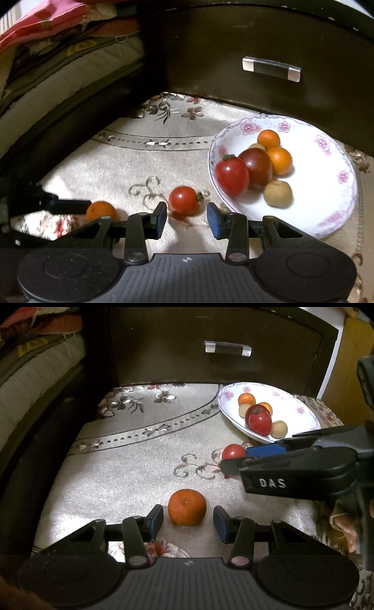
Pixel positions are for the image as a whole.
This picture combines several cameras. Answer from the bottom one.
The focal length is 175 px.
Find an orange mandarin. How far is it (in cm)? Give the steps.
Location: (187, 507)
Edge pixels: (167, 507), (206, 507)
Size in the image = 206 - 167 = 39 px
Actual size ≈ 3.4 cm
Depth = focal length · actual size / size in the image = 175 · 3.4 / 39 = 15.3 cm
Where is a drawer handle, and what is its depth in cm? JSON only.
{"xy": [228, 349], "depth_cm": 25.8}
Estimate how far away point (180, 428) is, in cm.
24.9
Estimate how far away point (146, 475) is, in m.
0.19
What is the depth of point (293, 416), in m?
0.27
